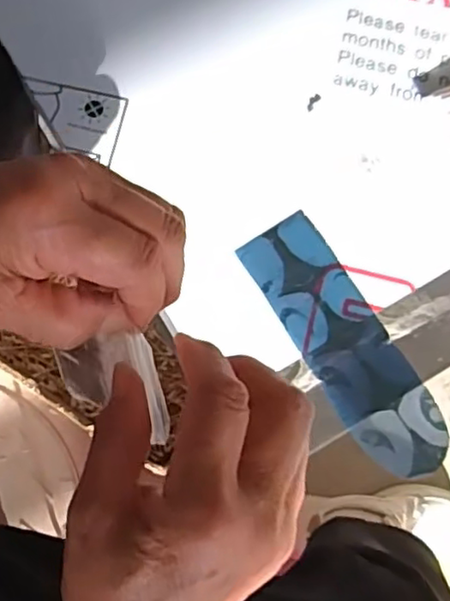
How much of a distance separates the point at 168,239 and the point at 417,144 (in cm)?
31.6

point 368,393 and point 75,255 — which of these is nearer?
point 75,255

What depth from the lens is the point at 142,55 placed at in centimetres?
48.2

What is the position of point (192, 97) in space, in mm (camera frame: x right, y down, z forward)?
(-26, -154, 480)

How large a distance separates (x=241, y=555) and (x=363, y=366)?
0.857 ft

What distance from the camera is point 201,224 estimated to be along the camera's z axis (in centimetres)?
46.2

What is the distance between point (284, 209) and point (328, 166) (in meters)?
0.047

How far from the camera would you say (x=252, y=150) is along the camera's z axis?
47.9cm

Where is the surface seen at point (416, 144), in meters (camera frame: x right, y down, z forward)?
(0.137, -0.115, 0.492)

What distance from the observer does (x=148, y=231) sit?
0.229 metres

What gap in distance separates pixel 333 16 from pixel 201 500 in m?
0.422

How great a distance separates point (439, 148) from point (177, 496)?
375 millimetres

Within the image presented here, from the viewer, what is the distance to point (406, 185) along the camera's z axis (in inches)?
19.21

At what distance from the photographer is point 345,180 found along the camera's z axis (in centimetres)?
48.2

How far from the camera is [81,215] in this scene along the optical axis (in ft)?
0.700

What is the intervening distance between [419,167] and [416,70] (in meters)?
0.080

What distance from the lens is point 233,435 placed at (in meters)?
0.219

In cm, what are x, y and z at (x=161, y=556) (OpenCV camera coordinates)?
(-2.1, 8.3, 20.6)

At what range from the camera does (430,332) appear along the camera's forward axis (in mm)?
466
